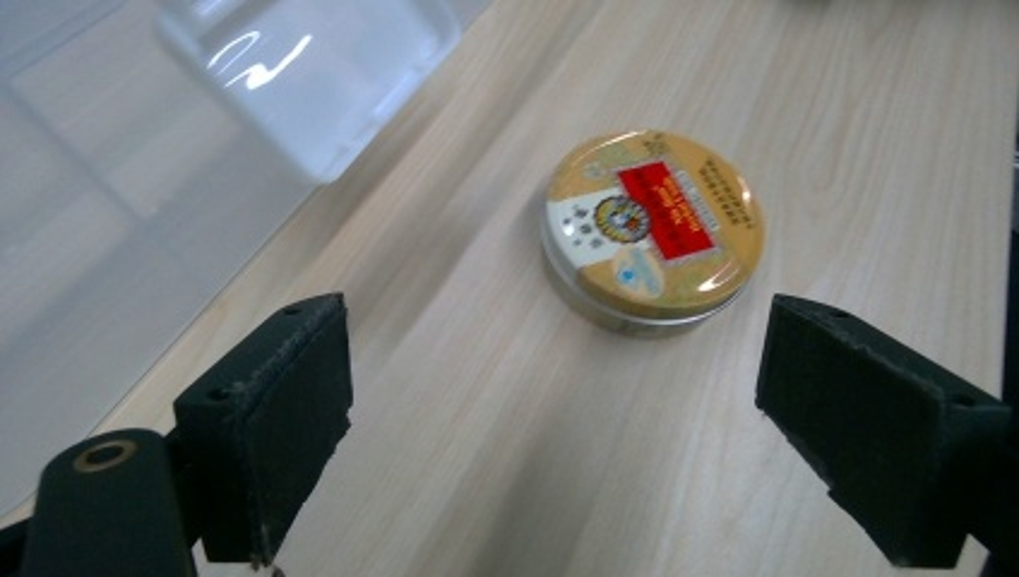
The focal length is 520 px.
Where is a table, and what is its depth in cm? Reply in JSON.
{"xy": [481, 479], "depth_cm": 14.9}
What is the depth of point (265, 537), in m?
0.067
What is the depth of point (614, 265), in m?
0.156
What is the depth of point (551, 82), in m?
0.225
